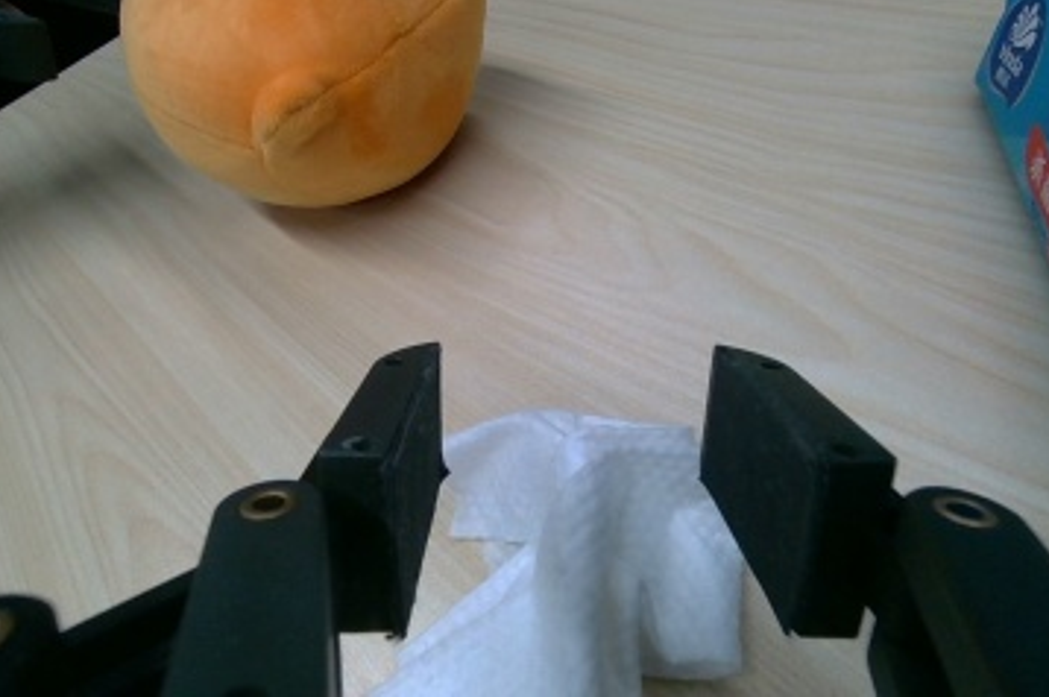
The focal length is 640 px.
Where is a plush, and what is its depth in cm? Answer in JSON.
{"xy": [303, 89], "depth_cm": 20.1}
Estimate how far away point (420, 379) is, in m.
0.092
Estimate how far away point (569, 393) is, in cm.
18.6
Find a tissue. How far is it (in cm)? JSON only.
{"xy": [605, 607], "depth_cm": 13.1}
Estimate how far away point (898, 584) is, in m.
0.064
